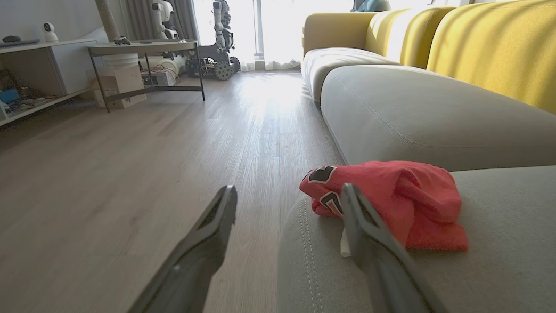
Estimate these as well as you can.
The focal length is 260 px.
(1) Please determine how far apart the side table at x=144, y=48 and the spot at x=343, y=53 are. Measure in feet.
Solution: Approximately 4.8 ft
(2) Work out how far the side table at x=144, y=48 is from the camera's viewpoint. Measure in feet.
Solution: Approximately 6.4 ft
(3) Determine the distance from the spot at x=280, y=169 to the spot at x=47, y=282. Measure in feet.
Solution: Approximately 2.7 ft
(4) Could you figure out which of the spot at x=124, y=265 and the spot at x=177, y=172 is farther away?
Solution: The spot at x=177, y=172
